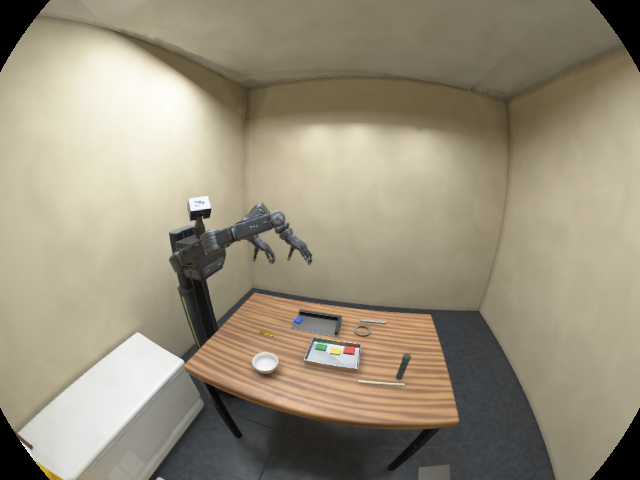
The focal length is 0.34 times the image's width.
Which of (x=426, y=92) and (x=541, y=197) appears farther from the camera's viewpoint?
(x=426, y=92)

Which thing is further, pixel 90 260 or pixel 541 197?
pixel 541 197

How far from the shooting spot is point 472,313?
2.248m

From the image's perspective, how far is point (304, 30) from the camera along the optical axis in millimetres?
1074

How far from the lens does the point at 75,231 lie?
26.64 inches

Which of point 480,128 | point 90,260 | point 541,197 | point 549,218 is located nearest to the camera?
point 90,260

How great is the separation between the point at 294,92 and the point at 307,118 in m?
0.382

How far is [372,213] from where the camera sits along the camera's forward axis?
2299 mm

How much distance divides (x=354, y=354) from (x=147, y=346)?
52.54 inches

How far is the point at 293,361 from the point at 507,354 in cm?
224.5

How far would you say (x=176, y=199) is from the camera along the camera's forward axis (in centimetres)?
152.4

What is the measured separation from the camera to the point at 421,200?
2130 millimetres

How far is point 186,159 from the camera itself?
61.26 inches

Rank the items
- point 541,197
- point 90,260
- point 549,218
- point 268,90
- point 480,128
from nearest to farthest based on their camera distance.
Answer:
point 90,260
point 549,218
point 541,197
point 480,128
point 268,90

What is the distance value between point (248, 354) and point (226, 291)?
1.724m

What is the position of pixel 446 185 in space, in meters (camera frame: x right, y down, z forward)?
(1.356, -0.584, 2.015)

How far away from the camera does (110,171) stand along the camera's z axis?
87.6cm

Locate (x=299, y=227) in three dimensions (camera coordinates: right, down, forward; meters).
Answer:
(-0.240, -0.146, 2.541)

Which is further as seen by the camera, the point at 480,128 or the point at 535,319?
the point at 480,128

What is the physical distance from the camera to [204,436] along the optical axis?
88.8 centimetres

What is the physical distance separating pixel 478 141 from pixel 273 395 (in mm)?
2757

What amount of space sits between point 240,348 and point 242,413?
0.843 m

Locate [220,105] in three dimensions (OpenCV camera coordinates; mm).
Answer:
(-1041, -1407, 1811)
